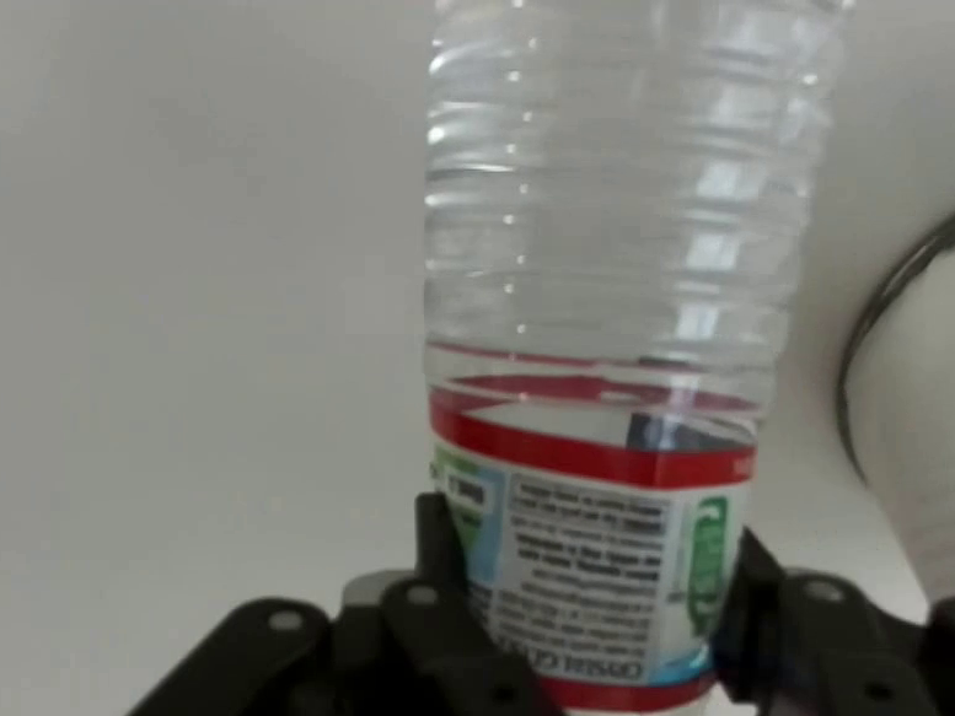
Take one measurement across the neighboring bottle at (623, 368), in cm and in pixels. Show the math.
Physical size ~ 5.3 cm
Endpoints: (425, 361), (772, 374)
Size in the image = sqrt((772 - 425)**2 + (374 - 361)**2) = 347 px
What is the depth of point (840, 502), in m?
0.295
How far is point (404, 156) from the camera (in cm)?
25.2
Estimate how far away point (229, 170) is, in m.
0.263
